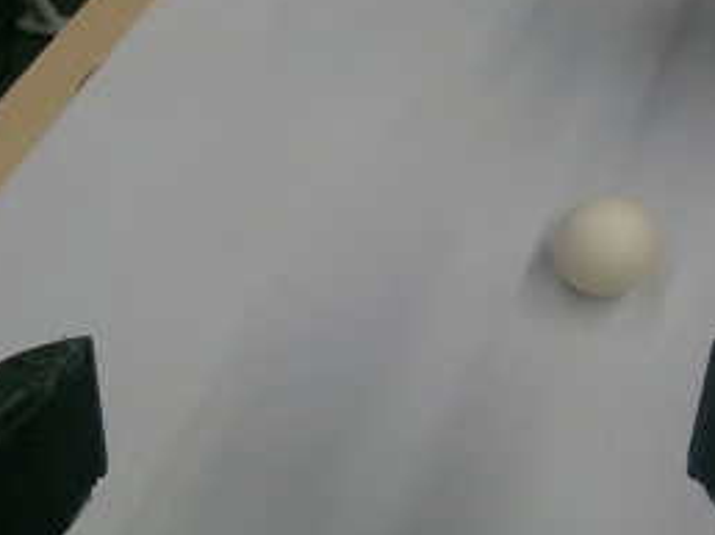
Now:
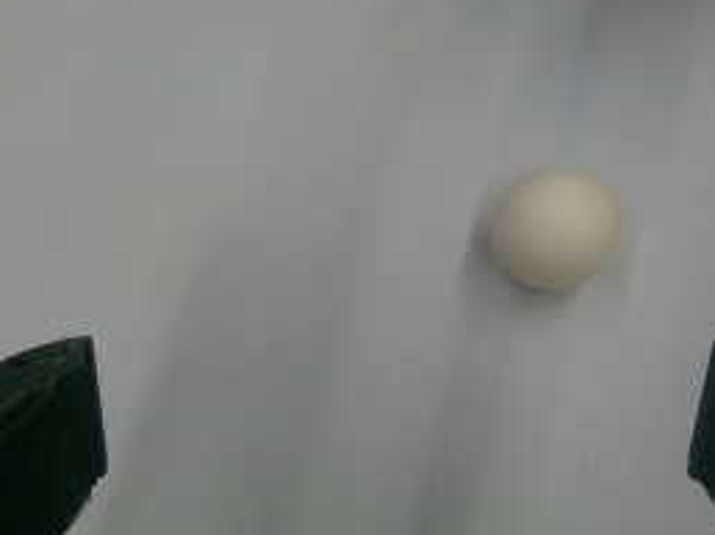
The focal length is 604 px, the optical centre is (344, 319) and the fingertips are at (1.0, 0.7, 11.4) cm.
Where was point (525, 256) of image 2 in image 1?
[578, 263]
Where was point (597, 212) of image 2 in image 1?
[642, 233]
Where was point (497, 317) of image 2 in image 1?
[547, 321]
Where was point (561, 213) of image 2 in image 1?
[611, 230]
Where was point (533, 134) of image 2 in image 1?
[595, 180]
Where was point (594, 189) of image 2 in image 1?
[641, 216]
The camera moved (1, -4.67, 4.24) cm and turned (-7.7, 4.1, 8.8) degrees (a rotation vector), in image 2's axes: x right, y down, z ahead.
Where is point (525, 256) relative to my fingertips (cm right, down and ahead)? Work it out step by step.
In image 1: (578, 263)
Lens distortion: small
With the camera's turn undone = (578, 263) rotated by (7.7, -4.1, -8.8) degrees = (517, 150)
Disparity in y = 150 - 256 = -106 px
Pixels from centre = 150 - 319 = -169 px
Depth = (focal length * move down - pixels from centre * move ahead) / disparity = (604 * (-4.67) - (-169) * 4.24) / (-106) = (-2820.68 - (-716.56)) / (-106) = -2104.12 / (-106) = 19.9 cm
Right of the camera = (x - centre x) * depth / focal length = (525 - 344) * 19.9 / 604 = 6.0 cm
Down from the camera = (y - centre y) * depth / focal length = (256 - 319) * 19.9 / 604 = -2.1 cm
Offset = (right, down, depth) - fingertips = (6.0, -2.1, 19.9) - (1.0, 0.7, 11.4) = (5.0, -2.8, 8.5) cm
Between the fingers? no
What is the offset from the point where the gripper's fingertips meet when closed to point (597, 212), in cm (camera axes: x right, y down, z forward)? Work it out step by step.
In image 1: (642, 233)
Lens distortion: small
With the camera's turn undone = (642, 233) rotated by (7.7, -4.1, -8.8) degrees = (576, 110)
Disparity in y = 110 - 212 = -102 px
Pixels from centre = 110 - 319 = -209 px
Depth = (focal length * move down - pixels from centre * move ahead) / disparity = (604 * (-4.67) - (-209) * 4.24) / (-102) = (-2820.68 - (-886.16)) / (-102) = -1934.52 / (-102) = 19.0 cm
Right of the camera = (x - centre x) * depth / focal length = (597 - 344) * 19.0 / 604 = 8.0 cm
Down from the camera = (y - centre y) * depth / focal length = (212 - 319) * 19.0 / 604 = -3.4 cm
Offset = (right, down, depth) - fingertips = (8.0, -3.4, 19.0) - (1.0, 0.7, 11.4) = (7.0, -4.1, 7.6) cm
Between the fingers? no
